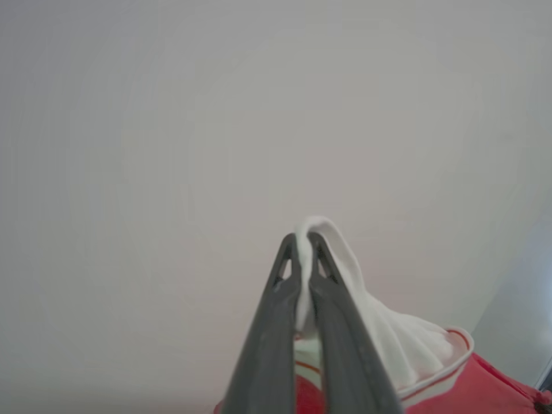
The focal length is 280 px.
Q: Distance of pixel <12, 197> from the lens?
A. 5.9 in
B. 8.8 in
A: B. 8.8 in
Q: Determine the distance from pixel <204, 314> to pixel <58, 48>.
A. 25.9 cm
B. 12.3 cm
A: A. 25.9 cm
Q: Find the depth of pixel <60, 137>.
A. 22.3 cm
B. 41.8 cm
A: A. 22.3 cm
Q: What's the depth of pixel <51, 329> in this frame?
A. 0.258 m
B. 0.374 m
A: A. 0.258 m
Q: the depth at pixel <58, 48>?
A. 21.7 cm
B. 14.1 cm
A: A. 21.7 cm
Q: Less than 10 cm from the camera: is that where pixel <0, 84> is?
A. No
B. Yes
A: A. No
